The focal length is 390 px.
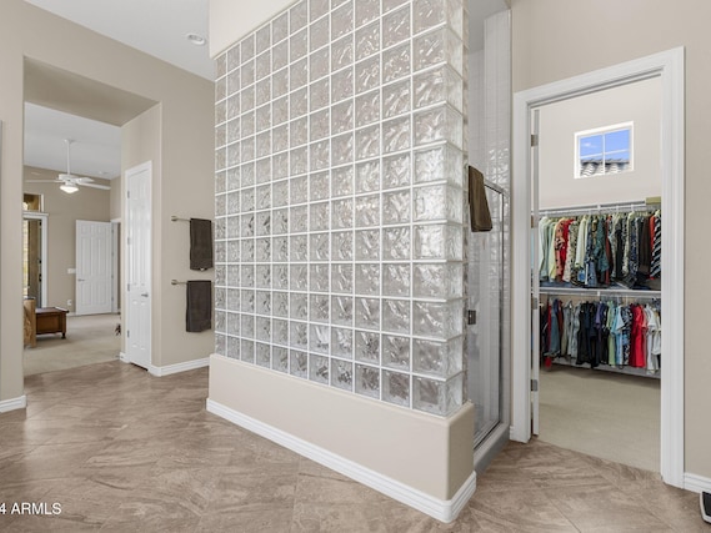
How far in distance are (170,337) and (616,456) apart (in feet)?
12.7

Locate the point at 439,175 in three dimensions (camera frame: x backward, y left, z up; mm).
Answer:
(-1728, -376, 407)

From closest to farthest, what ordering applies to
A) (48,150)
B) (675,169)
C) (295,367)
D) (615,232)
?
(675,169) < (295,367) < (615,232) < (48,150)

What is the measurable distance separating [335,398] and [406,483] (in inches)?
21.6

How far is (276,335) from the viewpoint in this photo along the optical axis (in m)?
2.51

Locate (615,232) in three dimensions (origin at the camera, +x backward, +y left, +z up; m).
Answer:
(-3.70, -2.53, 0.33)

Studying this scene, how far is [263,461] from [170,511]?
1.76 ft

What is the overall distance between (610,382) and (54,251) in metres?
9.75

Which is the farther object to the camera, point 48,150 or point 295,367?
point 48,150

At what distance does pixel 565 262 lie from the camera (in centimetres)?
404

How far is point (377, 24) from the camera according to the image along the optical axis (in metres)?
1.96

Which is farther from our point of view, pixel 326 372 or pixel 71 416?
pixel 71 416

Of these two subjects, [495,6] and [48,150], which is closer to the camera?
[495,6]

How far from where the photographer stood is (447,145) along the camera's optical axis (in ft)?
5.65

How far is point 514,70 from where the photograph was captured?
2.43 metres

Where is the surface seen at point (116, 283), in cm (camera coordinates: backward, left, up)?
(-916, 544, -40)

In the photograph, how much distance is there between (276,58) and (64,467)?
269cm

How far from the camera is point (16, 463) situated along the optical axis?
7.39 ft

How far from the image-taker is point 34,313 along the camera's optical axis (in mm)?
5376

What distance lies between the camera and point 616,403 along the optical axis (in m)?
3.07

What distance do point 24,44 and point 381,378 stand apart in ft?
12.2

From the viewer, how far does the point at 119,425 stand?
2.78m

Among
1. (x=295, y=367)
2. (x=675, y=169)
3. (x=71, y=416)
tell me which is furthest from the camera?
(x=71, y=416)
